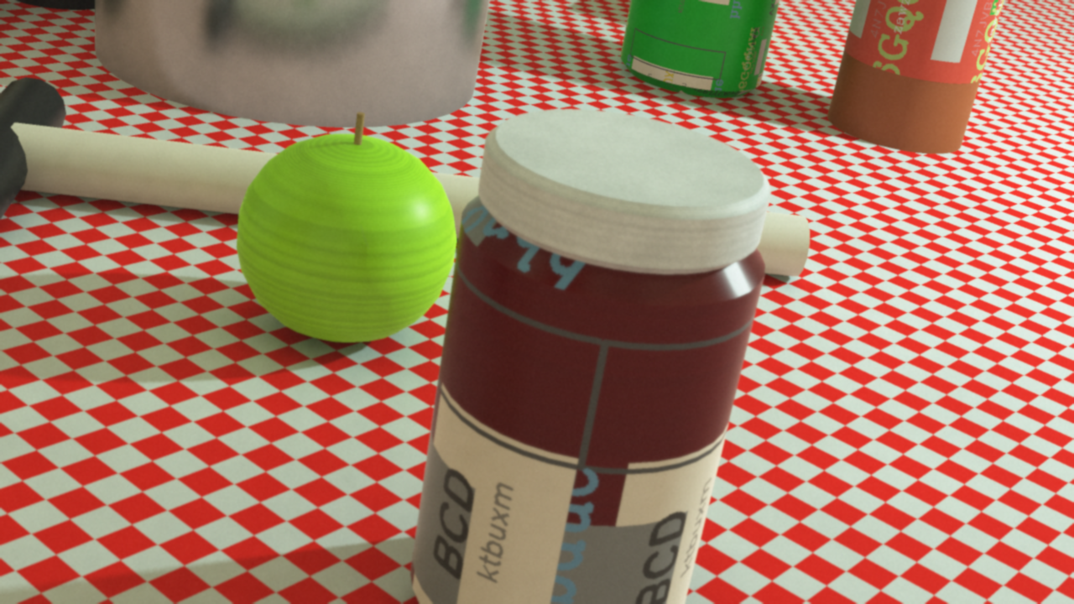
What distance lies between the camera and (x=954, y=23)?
752 millimetres

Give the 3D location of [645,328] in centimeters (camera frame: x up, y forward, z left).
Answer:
(-0.5, 29.4, -2.2)

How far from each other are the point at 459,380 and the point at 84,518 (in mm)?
115

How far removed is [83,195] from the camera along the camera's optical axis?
0.543m

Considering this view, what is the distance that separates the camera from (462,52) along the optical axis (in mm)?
705

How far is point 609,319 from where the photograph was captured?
0.961 feet

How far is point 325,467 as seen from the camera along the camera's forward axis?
40.5 centimetres

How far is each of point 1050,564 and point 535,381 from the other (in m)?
0.199

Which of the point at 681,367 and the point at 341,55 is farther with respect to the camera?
the point at 341,55

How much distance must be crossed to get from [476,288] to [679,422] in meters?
0.052

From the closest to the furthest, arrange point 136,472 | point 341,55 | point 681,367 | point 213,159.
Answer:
point 681,367
point 136,472
point 213,159
point 341,55

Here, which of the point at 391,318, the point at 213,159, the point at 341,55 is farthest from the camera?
the point at 341,55

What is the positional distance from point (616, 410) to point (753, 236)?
4.7 cm

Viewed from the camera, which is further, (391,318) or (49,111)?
(49,111)

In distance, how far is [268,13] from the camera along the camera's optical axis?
639 millimetres

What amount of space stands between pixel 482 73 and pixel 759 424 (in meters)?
0.375

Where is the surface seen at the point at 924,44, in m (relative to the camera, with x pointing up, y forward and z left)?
(0.136, 0.757, -0.203)

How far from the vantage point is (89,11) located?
0.779 m

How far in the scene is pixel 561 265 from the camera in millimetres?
295

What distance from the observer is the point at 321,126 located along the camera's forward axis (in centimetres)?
66.8

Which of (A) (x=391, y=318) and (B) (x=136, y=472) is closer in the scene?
(B) (x=136, y=472)

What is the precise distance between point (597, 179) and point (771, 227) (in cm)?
28.8

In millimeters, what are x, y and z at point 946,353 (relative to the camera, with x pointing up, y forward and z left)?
(-19, 544, -155)
